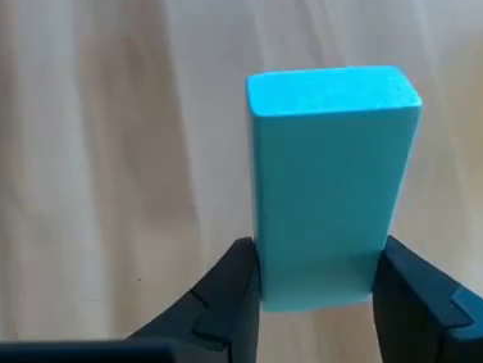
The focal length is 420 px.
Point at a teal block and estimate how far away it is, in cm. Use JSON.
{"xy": [336, 114], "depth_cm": 6.9}
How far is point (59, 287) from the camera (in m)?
0.177
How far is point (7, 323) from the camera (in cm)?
17.1
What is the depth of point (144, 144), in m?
0.193
